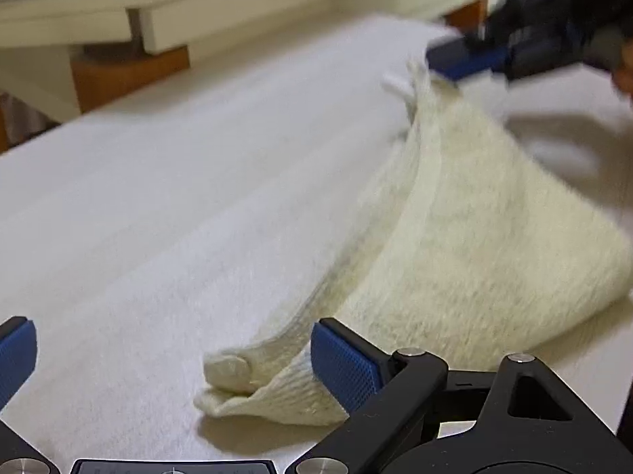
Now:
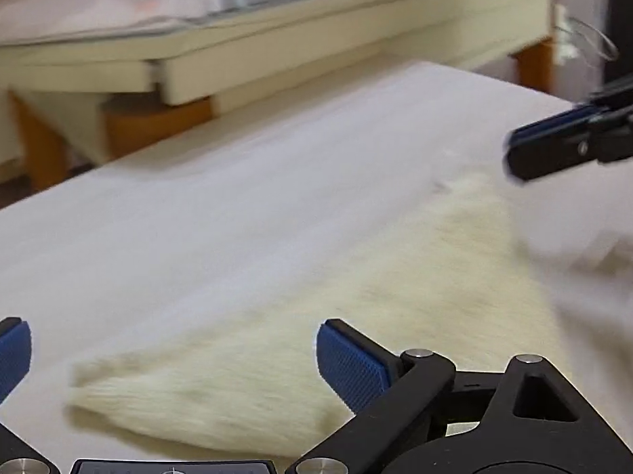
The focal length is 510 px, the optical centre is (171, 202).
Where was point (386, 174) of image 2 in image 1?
[369, 105]
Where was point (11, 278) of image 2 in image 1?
[21, 220]
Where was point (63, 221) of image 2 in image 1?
[61, 164]
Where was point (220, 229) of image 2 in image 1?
[227, 158]
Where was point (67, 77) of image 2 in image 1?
[41, 30]
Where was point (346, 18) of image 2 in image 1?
out of view
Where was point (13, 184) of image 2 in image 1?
out of view
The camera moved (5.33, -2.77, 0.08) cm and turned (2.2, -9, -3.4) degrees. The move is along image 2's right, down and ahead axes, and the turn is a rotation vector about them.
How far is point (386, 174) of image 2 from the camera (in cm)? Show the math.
In image 1: (369, 105)
Lens distortion: too large to triangulate
Depth ≈ 30.8 cm
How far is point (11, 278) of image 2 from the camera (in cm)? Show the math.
In image 1: (21, 220)
Lens distortion: too large to triangulate
Depth ≈ 28.7 cm
